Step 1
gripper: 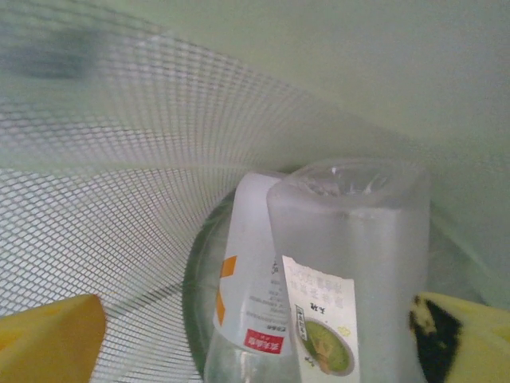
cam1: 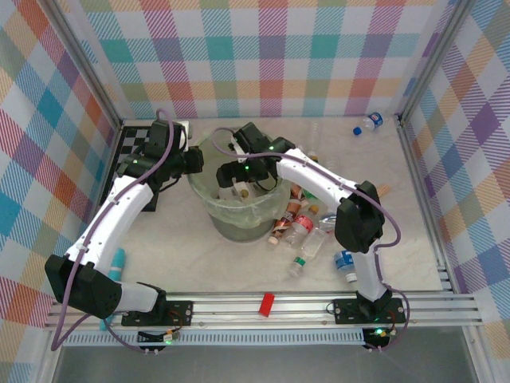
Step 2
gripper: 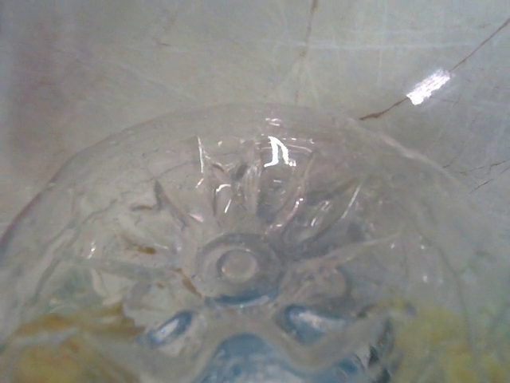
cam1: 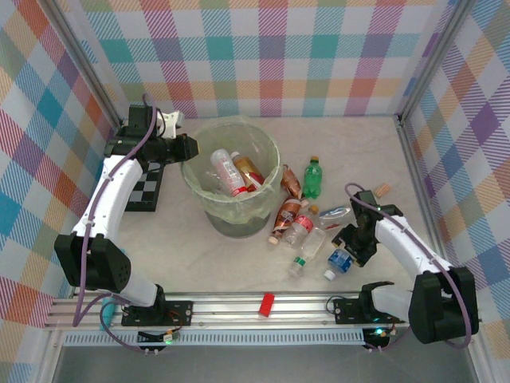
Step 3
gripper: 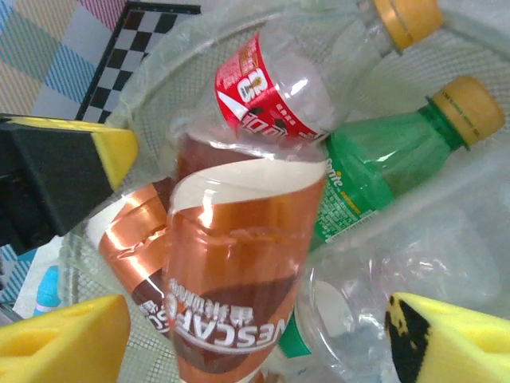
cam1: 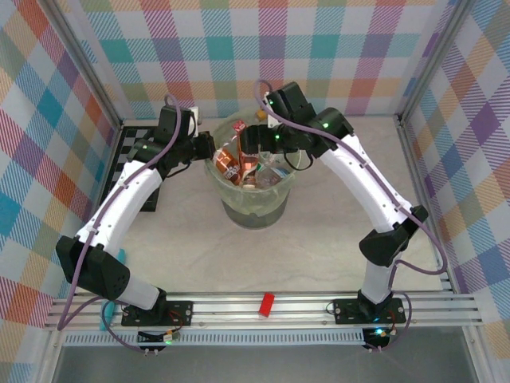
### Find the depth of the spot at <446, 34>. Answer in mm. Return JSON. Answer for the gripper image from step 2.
{"result_mm": 77}

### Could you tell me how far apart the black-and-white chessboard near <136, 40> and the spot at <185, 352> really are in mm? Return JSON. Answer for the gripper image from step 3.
{"result_mm": 586}

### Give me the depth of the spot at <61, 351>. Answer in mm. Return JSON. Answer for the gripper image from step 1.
{"result_mm": 75}

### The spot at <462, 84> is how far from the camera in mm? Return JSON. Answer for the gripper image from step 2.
{"result_mm": 82}

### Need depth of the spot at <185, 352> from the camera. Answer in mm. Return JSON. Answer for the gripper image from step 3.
{"result_mm": 125}

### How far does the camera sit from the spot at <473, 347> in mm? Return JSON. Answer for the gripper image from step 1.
{"result_mm": 68}

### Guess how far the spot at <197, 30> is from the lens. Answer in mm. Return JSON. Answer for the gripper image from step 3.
{"result_mm": 176}

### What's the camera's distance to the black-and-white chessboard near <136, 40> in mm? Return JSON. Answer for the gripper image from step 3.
{"result_mm": 566}

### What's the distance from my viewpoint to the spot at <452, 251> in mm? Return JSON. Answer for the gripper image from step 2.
{"result_mm": 105}

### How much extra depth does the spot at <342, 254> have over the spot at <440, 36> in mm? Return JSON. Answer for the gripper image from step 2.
{"result_mm": 22}

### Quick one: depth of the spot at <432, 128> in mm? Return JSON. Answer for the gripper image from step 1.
{"result_mm": 208}

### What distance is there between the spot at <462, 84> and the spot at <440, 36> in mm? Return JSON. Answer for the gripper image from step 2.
{"result_mm": 14}

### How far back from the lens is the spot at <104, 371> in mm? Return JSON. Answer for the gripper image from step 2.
{"result_mm": 60}

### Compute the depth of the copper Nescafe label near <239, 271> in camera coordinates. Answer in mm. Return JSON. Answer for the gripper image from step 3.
{"result_mm": 114}

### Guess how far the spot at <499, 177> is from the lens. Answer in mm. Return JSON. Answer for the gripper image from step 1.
{"result_mm": 195}

